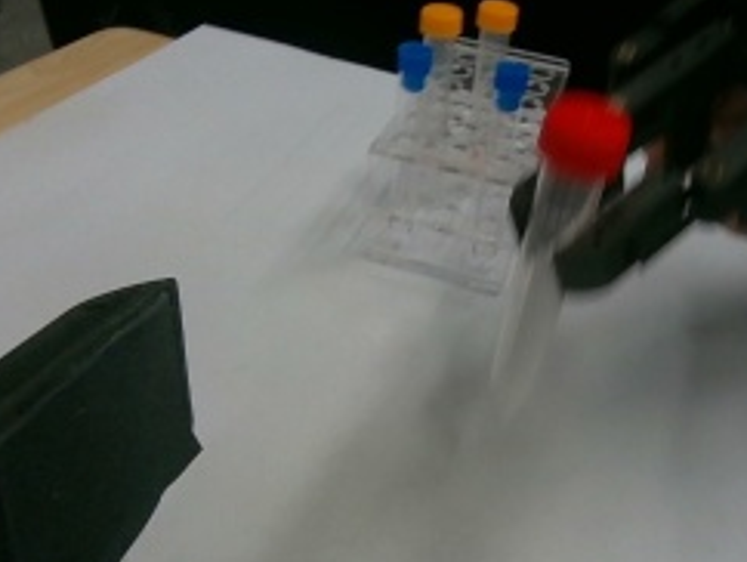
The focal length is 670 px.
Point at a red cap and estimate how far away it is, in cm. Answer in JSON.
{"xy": [584, 125], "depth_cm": 15.9}
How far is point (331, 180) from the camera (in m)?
0.43
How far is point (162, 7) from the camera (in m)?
1.40
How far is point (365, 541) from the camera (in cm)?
25.3
